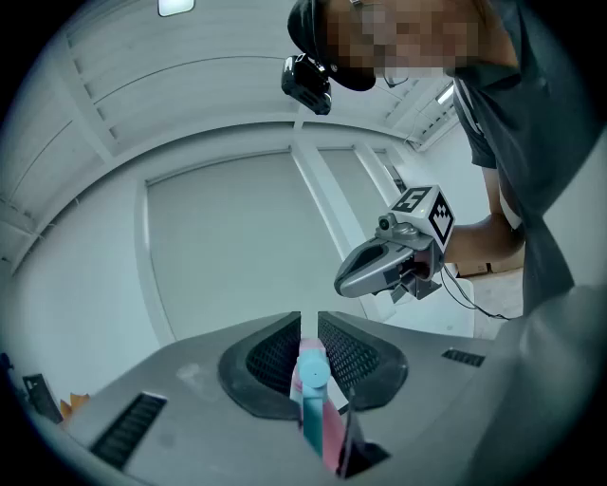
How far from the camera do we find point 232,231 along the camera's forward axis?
108.4 cm

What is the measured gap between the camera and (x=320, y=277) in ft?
3.94

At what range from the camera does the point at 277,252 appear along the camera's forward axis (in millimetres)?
1148

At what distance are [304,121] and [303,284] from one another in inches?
70.59

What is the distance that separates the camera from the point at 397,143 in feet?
6.99

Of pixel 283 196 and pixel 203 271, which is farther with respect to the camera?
pixel 283 196

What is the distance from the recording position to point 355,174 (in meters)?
1.68

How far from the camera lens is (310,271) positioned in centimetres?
119.2

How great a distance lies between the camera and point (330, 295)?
1.18 metres

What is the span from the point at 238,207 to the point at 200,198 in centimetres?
36.1

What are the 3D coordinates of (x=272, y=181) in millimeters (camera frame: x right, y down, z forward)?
(-317, -597, 1296)

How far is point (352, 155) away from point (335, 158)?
13.62 inches

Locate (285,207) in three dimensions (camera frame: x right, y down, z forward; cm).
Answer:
(-18.7, -33.0, 126.8)

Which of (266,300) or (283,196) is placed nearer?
(266,300)

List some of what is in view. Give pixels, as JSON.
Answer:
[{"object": "spray bottle", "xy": [312, 375]}]

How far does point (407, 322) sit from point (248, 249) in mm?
1727

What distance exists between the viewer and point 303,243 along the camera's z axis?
1.23 metres

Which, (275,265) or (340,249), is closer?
(275,265)
